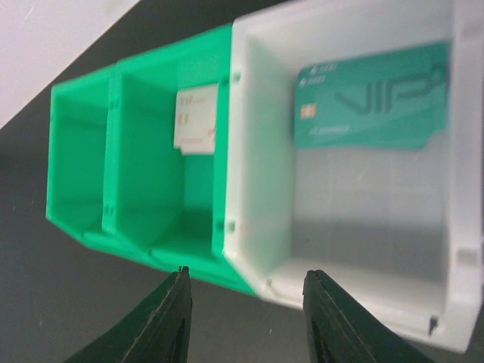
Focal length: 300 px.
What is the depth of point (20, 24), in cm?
38.9
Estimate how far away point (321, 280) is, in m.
0.083
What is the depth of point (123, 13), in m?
0.381
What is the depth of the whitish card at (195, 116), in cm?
27.8
